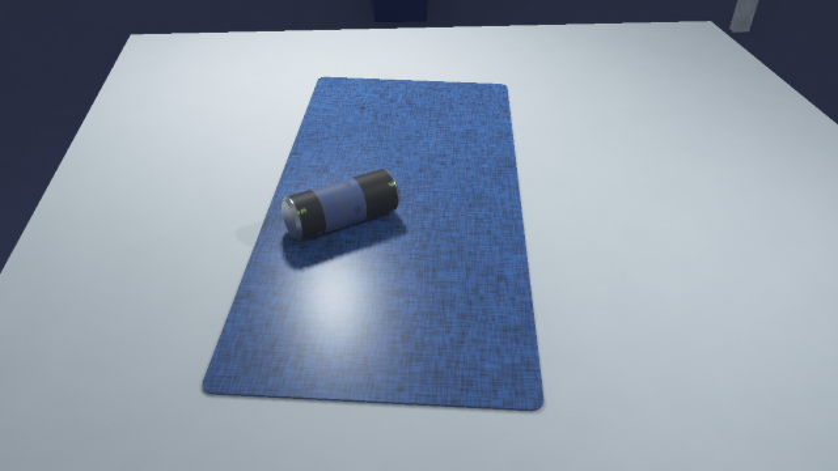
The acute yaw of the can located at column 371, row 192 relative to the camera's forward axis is 58°.
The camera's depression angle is 37°.
